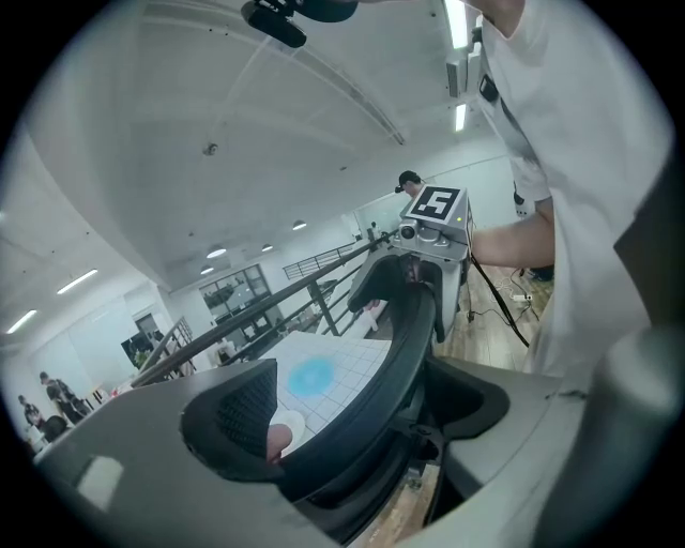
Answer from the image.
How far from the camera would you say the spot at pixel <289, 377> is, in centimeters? 63.4 centimeters
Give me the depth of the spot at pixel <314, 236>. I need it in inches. 251.0 inches
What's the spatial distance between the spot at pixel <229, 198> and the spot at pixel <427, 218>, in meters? 4.403 meters
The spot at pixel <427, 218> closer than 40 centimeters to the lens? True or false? True
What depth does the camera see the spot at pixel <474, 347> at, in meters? 1.124 meters
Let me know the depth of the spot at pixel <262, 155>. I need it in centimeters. 251.0 centimeters
